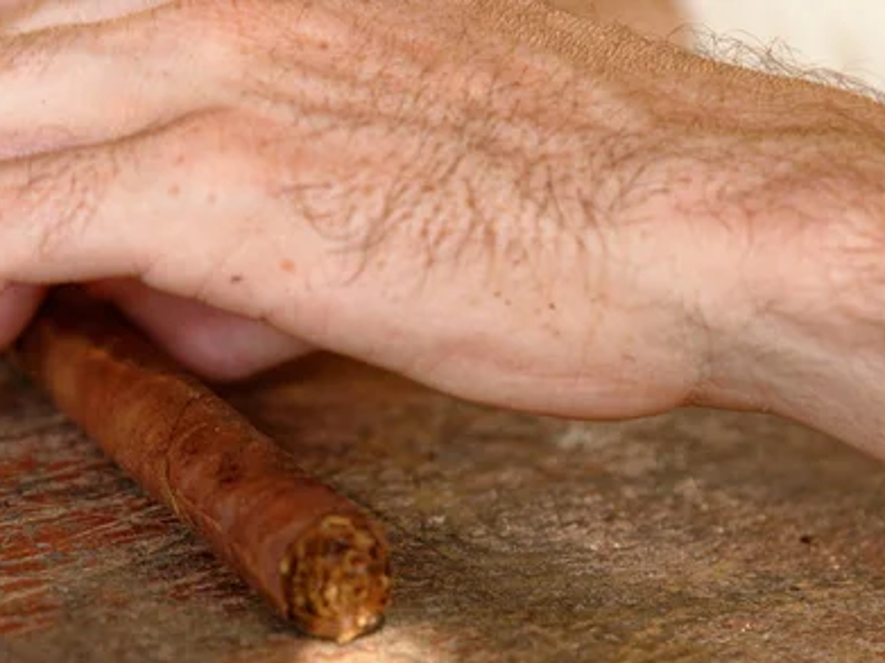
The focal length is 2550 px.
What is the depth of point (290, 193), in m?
0.430
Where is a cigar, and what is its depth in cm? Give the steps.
Pixel: (213, 469)
Endpoints: (37, 320), (381, 618)
Apparent size = √((381 - 37)² + (618 - 320)²) = 455 px
Real size ≈ 7.5 cm
Distance = focal length × real size / apparent size = 2550 × 7.5 / 455 = 42.0 cm
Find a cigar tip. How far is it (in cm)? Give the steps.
Pixel: (338, 580)
Endpoints: (329, 639), (347, 517)
Apparent size = √((347 - 329)² + (639 - 517)²) = 123 px
Real size ≈ 1.9 cm
Distance = focal length × real size / apparent size = 2550 × 1.9 / 123 = 39.4 cm
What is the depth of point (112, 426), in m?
0.461
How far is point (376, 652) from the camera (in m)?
0.391
